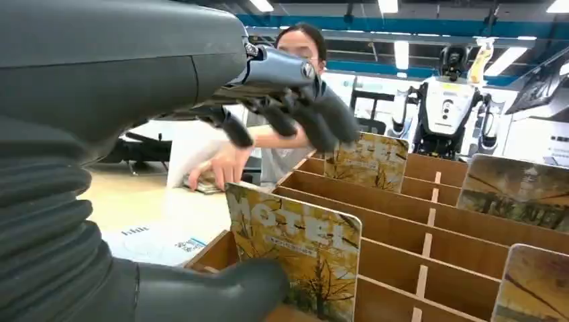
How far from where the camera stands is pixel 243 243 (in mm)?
114

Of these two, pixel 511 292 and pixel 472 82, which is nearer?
pixel 511 292

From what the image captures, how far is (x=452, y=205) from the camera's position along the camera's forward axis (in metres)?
0.170

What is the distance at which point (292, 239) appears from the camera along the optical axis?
9.9cm

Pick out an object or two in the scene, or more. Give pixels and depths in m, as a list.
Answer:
- card [298, 251]: 0.100 m

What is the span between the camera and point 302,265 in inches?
4.03

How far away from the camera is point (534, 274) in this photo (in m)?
0.091

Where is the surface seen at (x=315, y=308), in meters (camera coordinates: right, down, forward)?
(0.010, 0.056, 0.110)

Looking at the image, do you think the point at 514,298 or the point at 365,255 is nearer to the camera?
the point at 514,298

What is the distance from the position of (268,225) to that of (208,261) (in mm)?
50

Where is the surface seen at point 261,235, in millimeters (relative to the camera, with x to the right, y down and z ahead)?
(-10, 27, 106)

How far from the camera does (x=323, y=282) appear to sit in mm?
102

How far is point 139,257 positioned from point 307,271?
0.141 meters

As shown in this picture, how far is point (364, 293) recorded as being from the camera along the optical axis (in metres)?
0.117

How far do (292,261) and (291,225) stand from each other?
1.7cm

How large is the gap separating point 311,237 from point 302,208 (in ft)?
0.036

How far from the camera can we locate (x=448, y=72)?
1338mm
